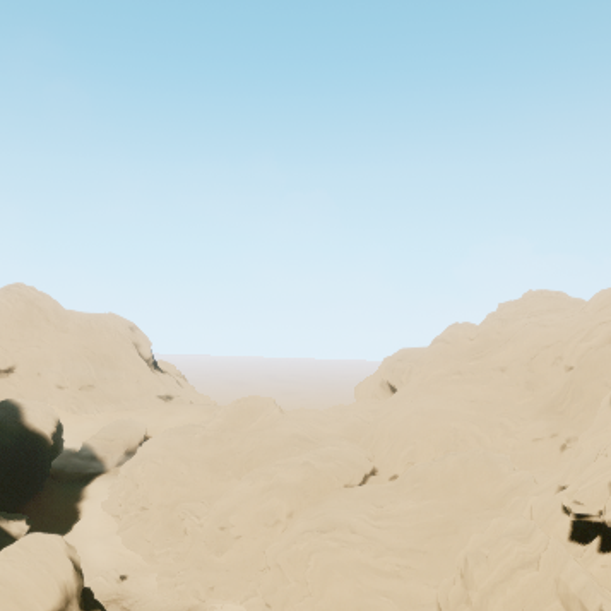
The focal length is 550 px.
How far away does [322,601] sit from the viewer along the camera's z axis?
113 ft

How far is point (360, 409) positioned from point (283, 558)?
26.8m

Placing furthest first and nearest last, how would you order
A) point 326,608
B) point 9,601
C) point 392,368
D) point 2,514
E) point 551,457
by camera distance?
1. point 392,368
2. point 2,514
3. point 551,457
4. point 326,608
5. point 9,601

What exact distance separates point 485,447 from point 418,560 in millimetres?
14403

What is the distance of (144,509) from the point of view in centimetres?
5474

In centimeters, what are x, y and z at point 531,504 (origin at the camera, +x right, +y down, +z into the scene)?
(844, 758, 2038)

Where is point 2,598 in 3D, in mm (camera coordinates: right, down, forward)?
(-14674, 14120, 23313)

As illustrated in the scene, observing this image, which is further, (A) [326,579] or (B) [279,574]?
(B) [279,574]

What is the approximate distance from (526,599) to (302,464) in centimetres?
3101

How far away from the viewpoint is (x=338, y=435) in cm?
5615

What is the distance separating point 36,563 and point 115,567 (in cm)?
2622

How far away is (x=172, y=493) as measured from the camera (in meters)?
53.1

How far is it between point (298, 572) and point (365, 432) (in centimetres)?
1893

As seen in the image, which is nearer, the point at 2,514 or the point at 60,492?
the point at 2,514

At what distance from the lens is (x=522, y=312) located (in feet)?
208

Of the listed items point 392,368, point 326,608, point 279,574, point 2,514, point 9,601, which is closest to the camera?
point 9,601

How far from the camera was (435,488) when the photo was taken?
1567 inches

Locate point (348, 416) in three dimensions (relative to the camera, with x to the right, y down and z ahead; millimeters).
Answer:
(4590, 12664, 60000)

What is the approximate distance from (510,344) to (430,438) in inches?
496

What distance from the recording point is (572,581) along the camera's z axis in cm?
1467

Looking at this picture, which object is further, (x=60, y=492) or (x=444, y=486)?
(x=60, y=492)

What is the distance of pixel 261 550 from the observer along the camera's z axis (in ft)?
144

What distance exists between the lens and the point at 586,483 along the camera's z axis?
17.4 meters
